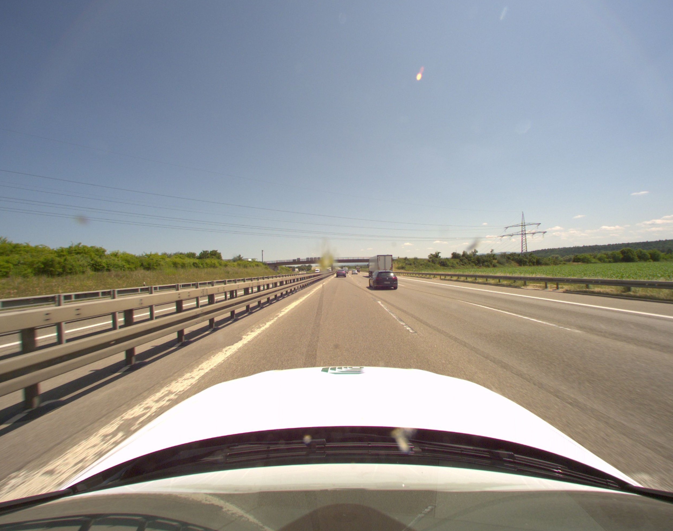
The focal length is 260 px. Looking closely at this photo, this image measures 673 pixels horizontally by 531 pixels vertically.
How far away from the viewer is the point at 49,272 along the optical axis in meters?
27.5

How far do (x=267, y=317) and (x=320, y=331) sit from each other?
2601 millimetres

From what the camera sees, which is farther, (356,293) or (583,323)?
(356,293)

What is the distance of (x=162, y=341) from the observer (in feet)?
19.1

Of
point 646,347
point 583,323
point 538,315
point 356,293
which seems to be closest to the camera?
point 646,347

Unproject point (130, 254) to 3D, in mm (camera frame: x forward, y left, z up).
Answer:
(41465, 32497, 1691)

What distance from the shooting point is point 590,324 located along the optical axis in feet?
21.6

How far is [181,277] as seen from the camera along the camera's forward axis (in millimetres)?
47255

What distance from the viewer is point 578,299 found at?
11.5 metres

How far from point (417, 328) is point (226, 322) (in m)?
5.55

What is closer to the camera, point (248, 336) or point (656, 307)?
point (248, 336)

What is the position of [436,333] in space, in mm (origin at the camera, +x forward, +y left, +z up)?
(5978, -2300, -1551)

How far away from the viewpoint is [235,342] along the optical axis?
18.0ft

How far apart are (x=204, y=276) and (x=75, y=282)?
85.8 ft

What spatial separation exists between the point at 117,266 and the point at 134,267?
3469 millimetres

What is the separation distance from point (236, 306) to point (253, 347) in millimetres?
2730

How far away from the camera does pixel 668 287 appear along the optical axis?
33.4 ft

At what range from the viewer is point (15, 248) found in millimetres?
26326

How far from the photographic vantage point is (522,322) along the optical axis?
685cm

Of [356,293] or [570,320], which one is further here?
[356,293]

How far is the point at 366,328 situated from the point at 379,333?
1.92ft

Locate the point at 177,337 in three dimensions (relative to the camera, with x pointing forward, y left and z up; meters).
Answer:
(6.23, 3.78, -1.69)

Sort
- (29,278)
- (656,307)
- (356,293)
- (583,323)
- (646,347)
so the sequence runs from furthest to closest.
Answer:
(29,278)
(356,293)
(656,307)
(583,323)
(646,347)
